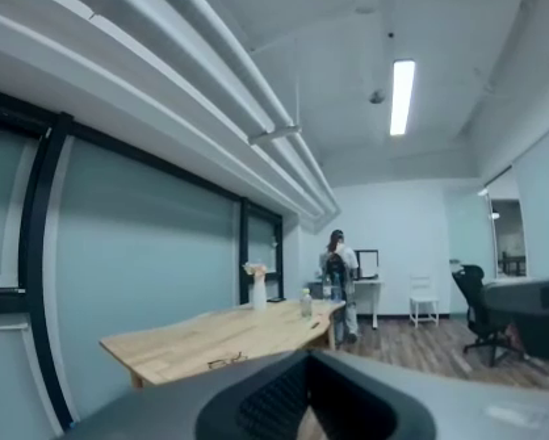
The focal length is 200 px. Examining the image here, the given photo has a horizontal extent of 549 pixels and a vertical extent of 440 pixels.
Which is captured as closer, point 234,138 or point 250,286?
point 234,138

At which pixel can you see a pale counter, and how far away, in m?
(184, 339), 0.761 m

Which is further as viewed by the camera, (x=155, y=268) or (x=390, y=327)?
(x=390, y=327)

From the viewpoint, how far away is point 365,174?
14.501 feet

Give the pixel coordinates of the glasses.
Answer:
(227, 361)

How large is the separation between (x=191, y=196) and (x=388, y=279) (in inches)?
152.85

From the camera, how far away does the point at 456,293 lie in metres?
2.794

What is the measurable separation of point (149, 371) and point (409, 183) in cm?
501.9

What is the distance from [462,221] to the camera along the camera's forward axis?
3.110 m

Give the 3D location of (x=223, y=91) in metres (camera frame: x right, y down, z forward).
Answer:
(-0.339, -0.831, 1.207)

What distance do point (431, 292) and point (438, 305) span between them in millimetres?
331

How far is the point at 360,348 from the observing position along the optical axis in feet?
7.071

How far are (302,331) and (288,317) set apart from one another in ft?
1.057

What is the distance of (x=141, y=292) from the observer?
1.300m

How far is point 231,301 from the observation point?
2187 millimetres

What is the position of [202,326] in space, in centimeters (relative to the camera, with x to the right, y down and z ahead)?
(-41.3, 56.8, 97.8)

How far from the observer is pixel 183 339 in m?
0.763

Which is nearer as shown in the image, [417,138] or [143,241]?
[143,241]

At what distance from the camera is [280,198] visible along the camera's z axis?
285.5 cm
